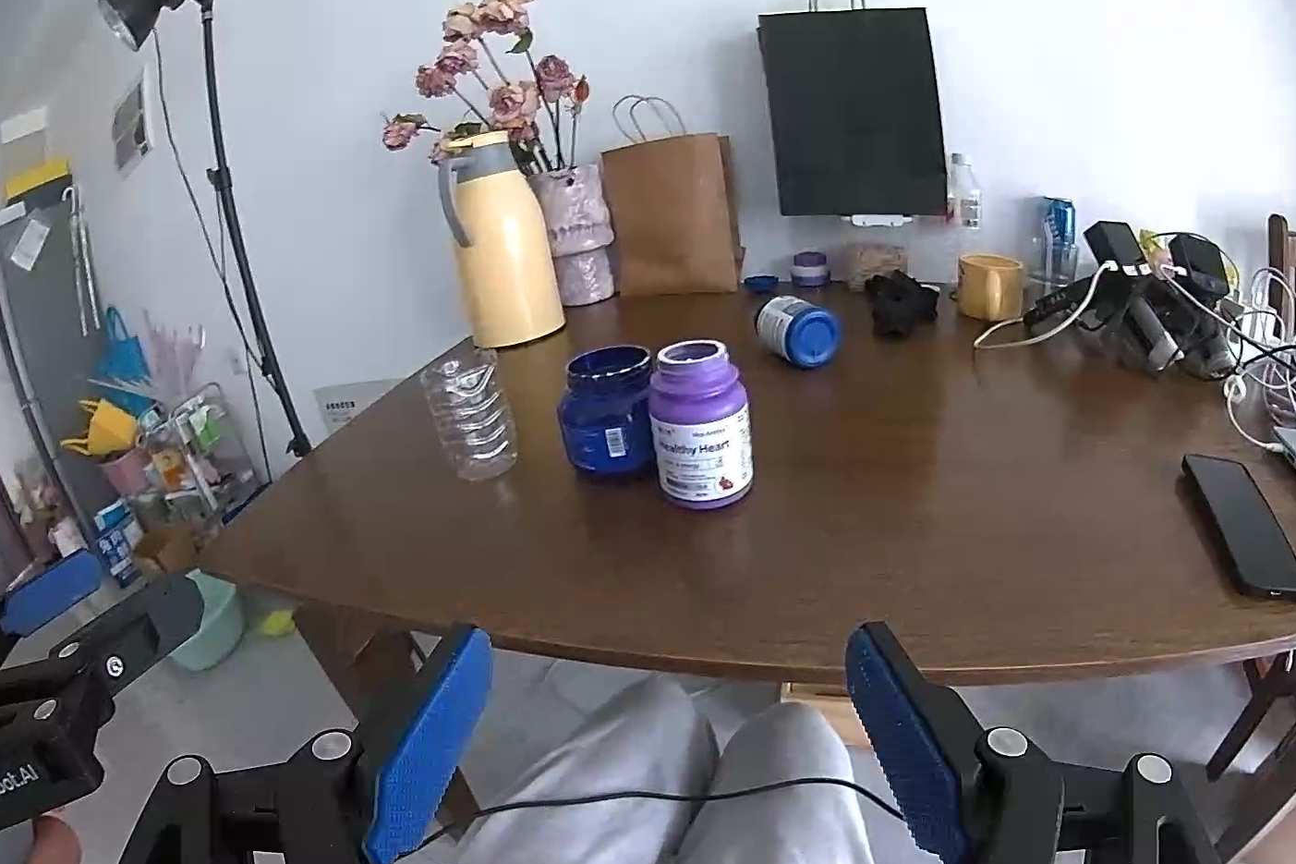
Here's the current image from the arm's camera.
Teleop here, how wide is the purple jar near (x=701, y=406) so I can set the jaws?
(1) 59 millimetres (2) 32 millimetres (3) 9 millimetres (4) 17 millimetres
(1) 59 millimetres
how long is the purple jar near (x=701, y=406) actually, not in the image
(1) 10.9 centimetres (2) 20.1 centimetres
(1) 10.9 centimetres
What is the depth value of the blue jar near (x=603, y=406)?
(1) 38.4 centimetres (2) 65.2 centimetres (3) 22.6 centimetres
(1) 38.4 centimetres
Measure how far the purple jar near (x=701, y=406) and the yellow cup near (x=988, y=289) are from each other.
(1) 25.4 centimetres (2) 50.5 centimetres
(2) 50.5 centimetres
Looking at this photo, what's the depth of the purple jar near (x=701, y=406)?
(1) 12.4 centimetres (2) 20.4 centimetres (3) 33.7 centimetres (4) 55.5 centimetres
(3) 33.7 centimetres
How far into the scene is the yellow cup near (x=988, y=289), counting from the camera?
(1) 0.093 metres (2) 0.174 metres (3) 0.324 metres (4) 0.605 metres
(4) 0.605 metres
